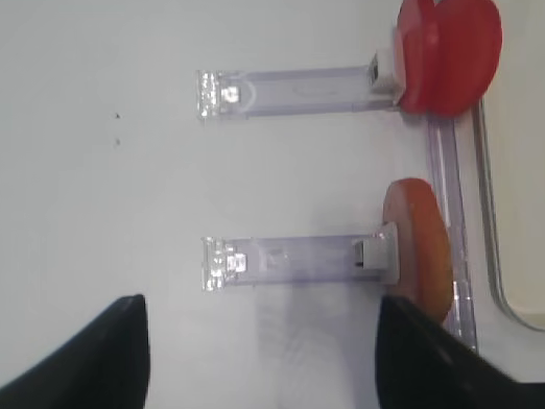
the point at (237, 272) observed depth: 37 centimetres
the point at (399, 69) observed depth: 34 centimetres
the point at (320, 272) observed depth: 37 centimetres
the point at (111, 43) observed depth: 39 centimetres
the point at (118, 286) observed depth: 37 centimetres
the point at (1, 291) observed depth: 37 centimetres
